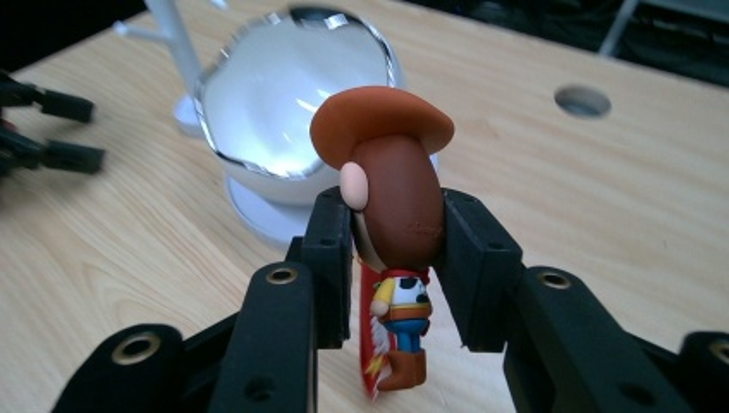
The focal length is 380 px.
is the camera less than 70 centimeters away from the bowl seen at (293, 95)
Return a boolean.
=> true
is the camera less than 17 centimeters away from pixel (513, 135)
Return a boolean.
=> false
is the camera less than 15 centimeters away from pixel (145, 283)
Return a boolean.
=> false
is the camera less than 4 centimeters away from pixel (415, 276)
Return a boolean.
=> false
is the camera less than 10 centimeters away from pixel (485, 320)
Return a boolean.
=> true
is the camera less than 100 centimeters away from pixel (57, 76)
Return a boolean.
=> true
